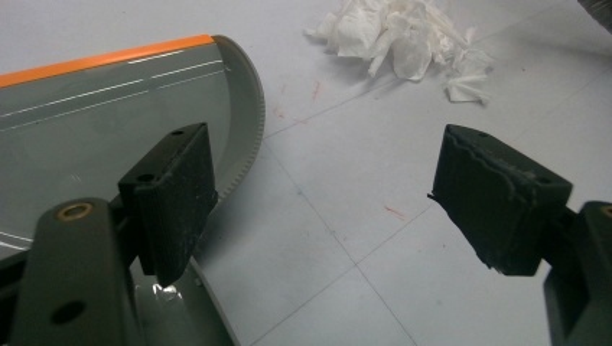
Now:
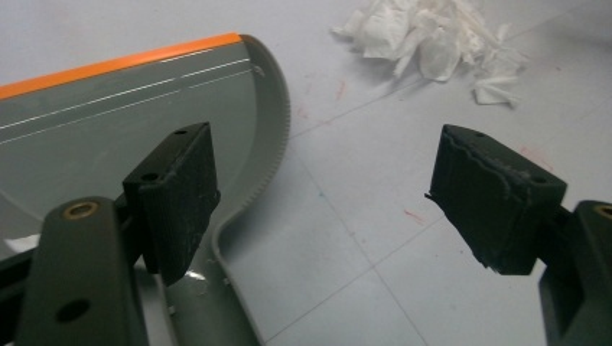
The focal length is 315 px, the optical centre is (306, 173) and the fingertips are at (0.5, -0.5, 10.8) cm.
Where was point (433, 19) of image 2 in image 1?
[404, 19]
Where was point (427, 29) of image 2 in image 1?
[399, 29]
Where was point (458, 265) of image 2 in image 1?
[441, 260]
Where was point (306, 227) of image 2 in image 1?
[285, 226]
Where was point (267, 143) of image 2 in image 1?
[242, 142]
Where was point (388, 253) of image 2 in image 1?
[371, 250]
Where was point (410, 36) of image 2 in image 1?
[382, 37]
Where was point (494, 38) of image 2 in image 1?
[463, 39]
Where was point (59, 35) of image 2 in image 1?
[16, 34]
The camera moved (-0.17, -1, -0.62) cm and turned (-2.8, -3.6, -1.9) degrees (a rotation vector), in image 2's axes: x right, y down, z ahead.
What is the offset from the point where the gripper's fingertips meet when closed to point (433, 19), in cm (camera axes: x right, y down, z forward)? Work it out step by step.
Match in image 1: (404, 19)
Lens distortion: small
Without the rotation = (404, 19) rotated by (2.8, 3.6, 1.9) degrees = (435, -1)
Parallax in y = -1 - 19 = -20 px
Pixels from centre = -1 - 173 = -174 px
Depth = (focal length × move down - pixels from centre × move ahead) / parallax = (315 × (-1) - (-174) × (-0.62)) / (-20) = (-315 - 107.88) / (-20) = -422.88 / (-20) = 21.1 cm
Right of the camera = (x - centre x) × depth / focal length = (433 - 306) × 21.1 / 315 = 8.5 cm
Down from the camera = (y - centre y) × depth / focal length = (19 - 173) × 21.1 / 315 = -10.3 cm
From the fingertips = (right, down, depth) - fingertips = (8.5, -10.3, 21.1) - (0.5, -0.5, 10.8) = (8.0, -9.8, 10.3) cm
Is that point where the fingertips would close? no
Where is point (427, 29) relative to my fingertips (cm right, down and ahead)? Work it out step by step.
Match in image 1: (399, 29)
Lens distortion: small
Without the rotation = (399, 29) rotated by (2.8, 3.6, 1.9) degrees = (429, 10)
Parallax in y = 10 - 29 = -19 px
Pixels from centre = 10 - 173 = -163 px
Depth = (focal length × move down - pixels from centre × move ahead) / parallax = (315 × (-1) - (-163) × (-0.62)) / (-19) = (-315 - 101.06) / (-19) = -416.06 / (-19) = 21.9 cm
Right of the camera ≈ 8.6 cm
Down from the camera ≈ -10.1 cm
From the fingertips = (right, down, depth) - fingertips = (8.6, -10.1, 21.9) - (0.5, -0.5, 10.8) = (8.1, -9.6, 11.1) cm
Is that point where the fingertips would close? no
